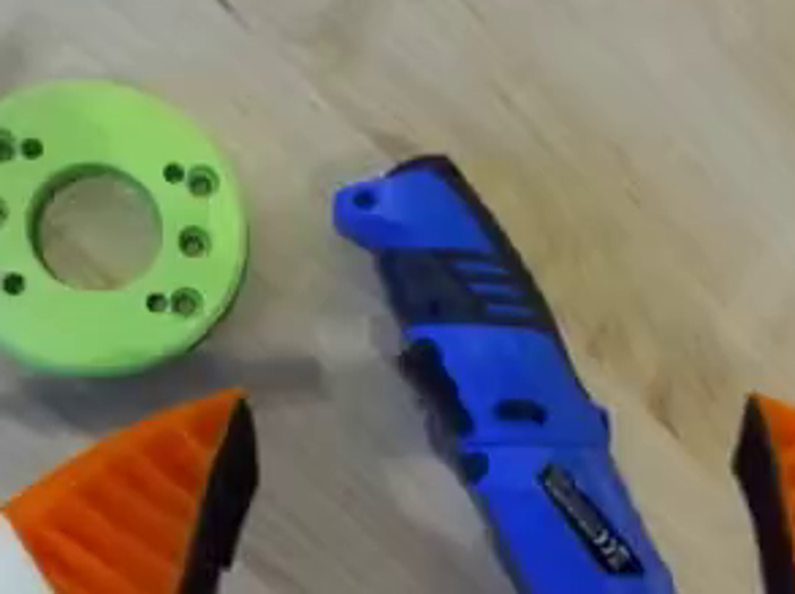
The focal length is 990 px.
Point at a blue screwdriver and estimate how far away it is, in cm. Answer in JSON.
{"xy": [522, 481], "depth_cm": 31.3}
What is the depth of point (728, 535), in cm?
39.2
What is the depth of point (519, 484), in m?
0.313
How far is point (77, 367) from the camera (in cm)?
29.5
